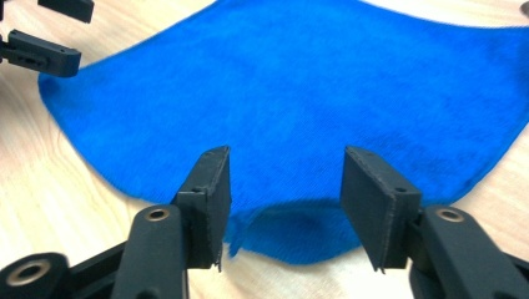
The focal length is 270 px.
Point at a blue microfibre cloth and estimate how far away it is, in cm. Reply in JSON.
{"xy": [291, 79], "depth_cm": 22.7}
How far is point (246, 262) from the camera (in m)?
0.147
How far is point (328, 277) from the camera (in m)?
0.140
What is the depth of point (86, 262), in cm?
6.1
